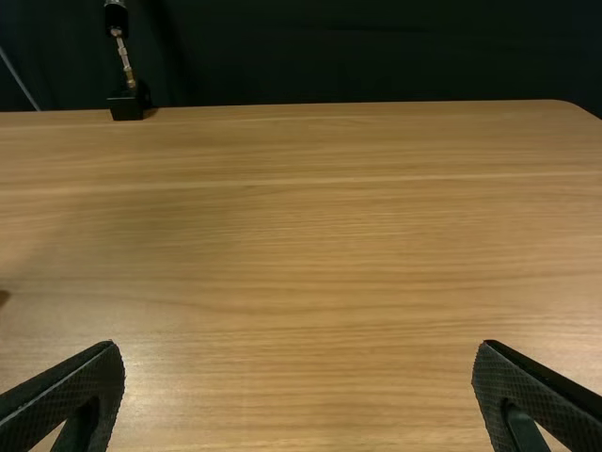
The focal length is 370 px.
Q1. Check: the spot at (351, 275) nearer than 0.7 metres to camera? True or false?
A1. true

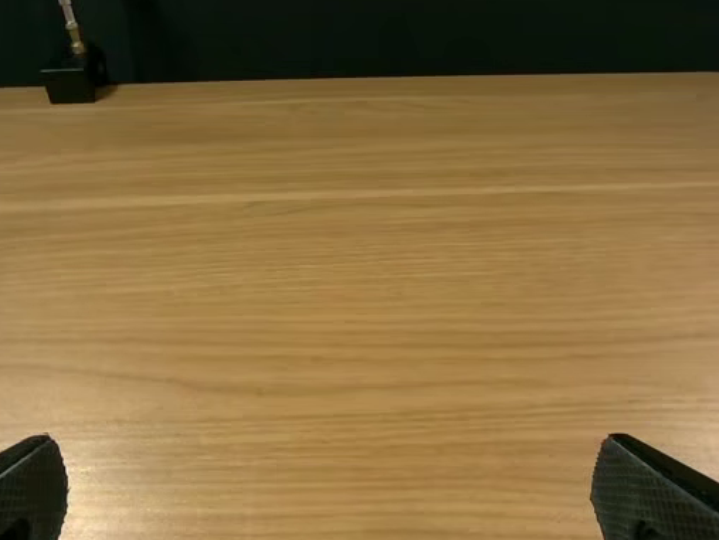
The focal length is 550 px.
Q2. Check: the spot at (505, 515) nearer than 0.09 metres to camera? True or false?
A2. false

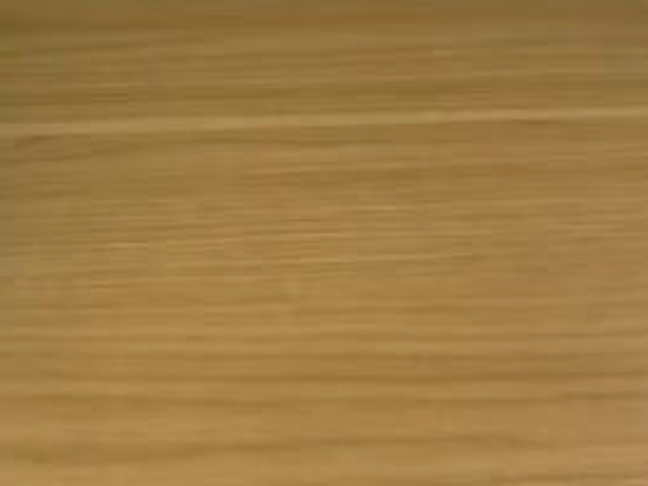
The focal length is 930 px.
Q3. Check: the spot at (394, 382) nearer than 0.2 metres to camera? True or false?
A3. false

